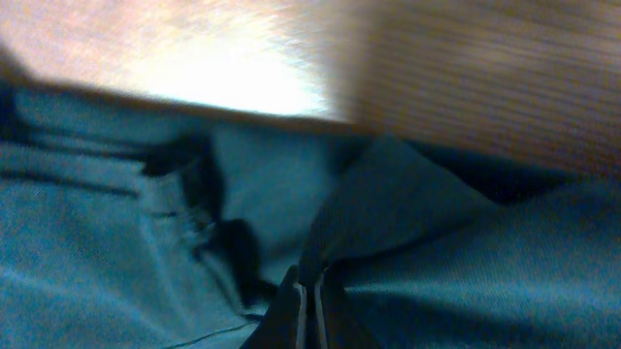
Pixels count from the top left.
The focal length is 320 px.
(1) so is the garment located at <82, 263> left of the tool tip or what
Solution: Yes.
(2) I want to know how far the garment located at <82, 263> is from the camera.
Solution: 12.8 cm.
